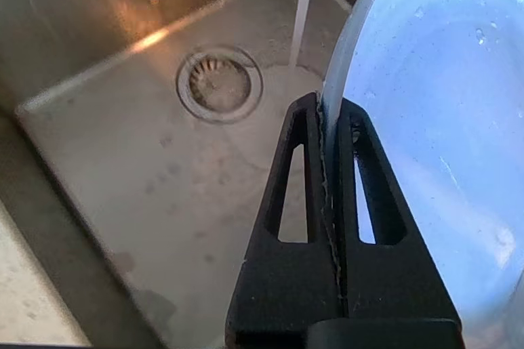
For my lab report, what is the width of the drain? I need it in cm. ~11.6 centimeters.
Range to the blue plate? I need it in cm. ~21.7 centimeters.
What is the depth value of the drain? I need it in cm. ~60.9 centimeters.
